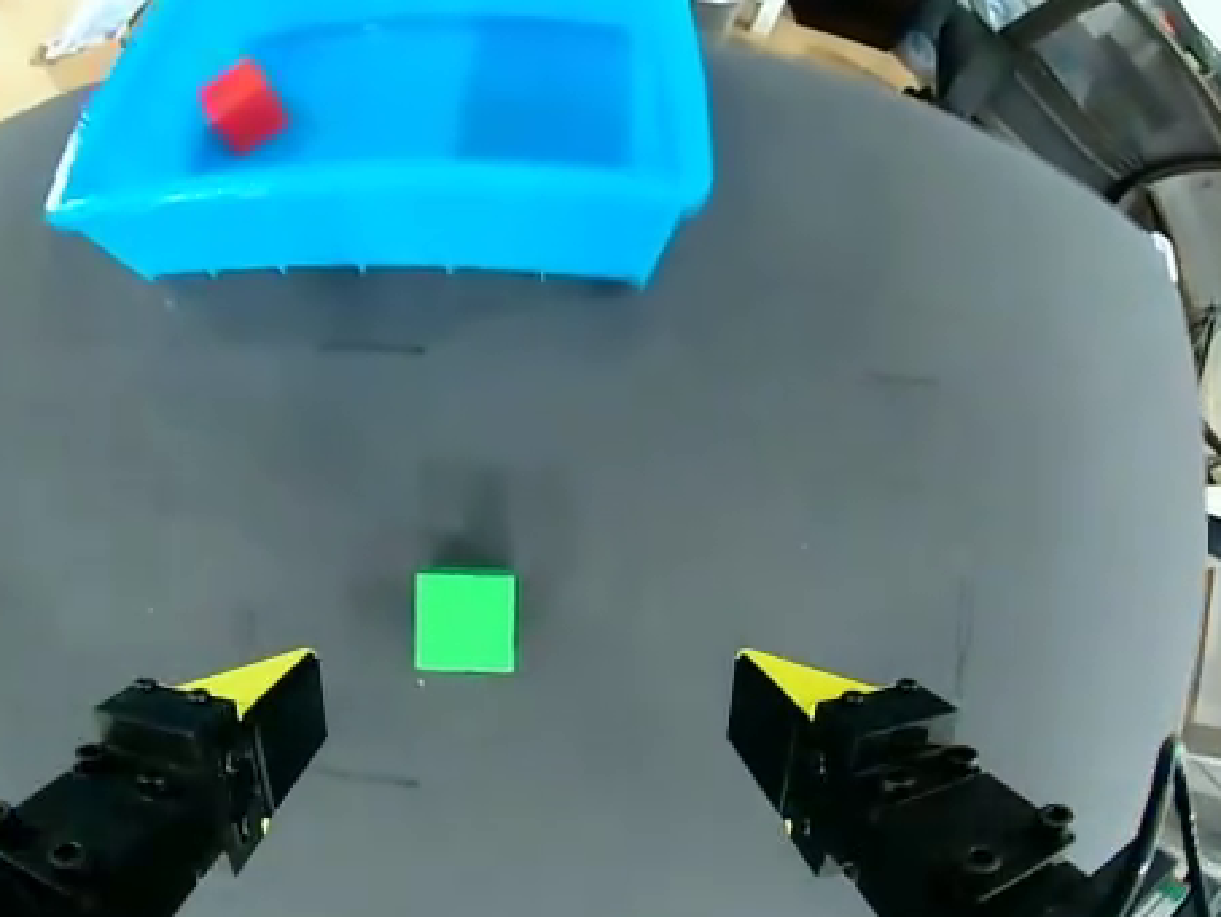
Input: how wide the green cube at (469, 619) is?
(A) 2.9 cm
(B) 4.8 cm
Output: (A)
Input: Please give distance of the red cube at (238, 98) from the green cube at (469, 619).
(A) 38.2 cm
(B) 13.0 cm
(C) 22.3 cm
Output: (C)
